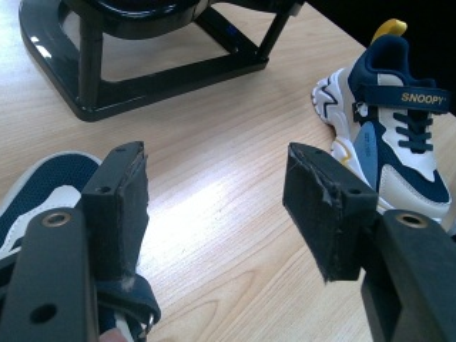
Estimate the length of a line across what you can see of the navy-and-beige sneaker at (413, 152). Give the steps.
Actual size ≈ 17.5 cm
Opposite edges: (346, 69), (451, 199)
Apparent size = sqrt((451 - 346)^2 + (199 - 69)^2) = 167 px
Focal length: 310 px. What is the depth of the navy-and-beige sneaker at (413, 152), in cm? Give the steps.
Depth = focal length * actual size / apparent size = 310 * 17.5 / 167 = 32.5 cm
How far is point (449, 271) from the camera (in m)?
0.056
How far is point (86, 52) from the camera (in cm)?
22.5
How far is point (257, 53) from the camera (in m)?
0.402
